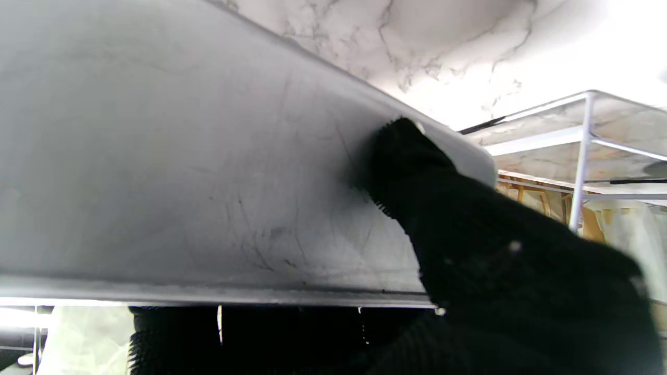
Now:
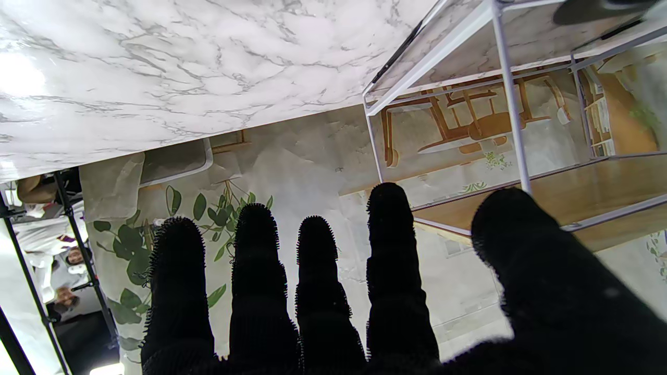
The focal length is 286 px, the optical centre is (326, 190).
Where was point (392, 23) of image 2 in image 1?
[484, 108]
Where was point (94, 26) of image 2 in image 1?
[282, 15]
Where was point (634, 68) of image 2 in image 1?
[611, 213]
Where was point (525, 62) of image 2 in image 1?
[542, 176]
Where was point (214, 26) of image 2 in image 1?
[363, 55]
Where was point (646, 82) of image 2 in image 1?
[617, 229]
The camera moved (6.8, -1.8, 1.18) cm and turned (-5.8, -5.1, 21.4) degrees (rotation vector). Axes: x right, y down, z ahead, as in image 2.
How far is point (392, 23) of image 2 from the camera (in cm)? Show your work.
Same point in image 1: (484, 108)
Lens distortion: small
Corrected for the turn = (484, 108) rotated by (5.8, 5.1, -21.4) degrees = (475, 8)
Shift in x = 475 - 392 = 83 px
Pixels from centre = 475 - 326 = 149 px
Depth = (focal length * move right - pixels from centre * move ahead) / shift = (286 * 6.8 - 149 * 1.18) / 83 = (1944.8 - 175.82) / 83 = 1768.98 / 83 = 21.3 cm
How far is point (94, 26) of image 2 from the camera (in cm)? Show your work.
Same point in image 1: (282, 15)
Lens distortion: small
Corrected for the turn = (282, 15) rotated by (5.8, 5.1, -21.4) degrees = (236, 3)
Shift in x = 236 - 94 = 142 px
Pixels from centre = 236 - 326 = -90 px
Depth = (focal length * move right - pixels from centre * move ahead) / shift = (286 * 6.8 - (-90) * 1.18) / 142 = (1944.8 - (-106.2)) / 142 = 2051 / 142 = 14.4 cm
